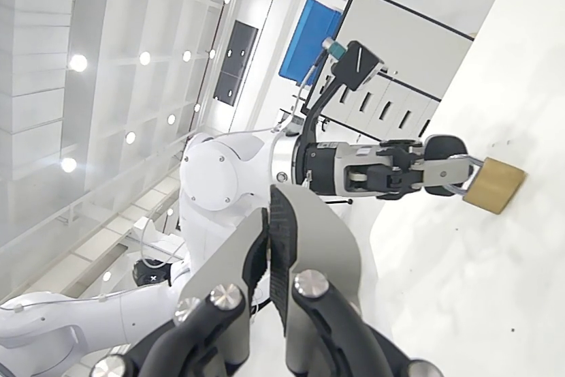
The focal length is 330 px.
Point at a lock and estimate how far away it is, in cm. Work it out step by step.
Location: (494, 184)
Edge pixels: (473, 205), (491, 158)
Size in the image = √((491 − 473)² + (205 − 158)²) = 50 px
True size ≈ 4.4 cm
Depth = focal length × true size ÷ size in the image = 330 × 4.4 ÷ 50 = 29.0 cm
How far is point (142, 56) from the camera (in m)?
4.897
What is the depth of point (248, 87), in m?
6.226
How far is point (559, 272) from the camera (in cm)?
20.2
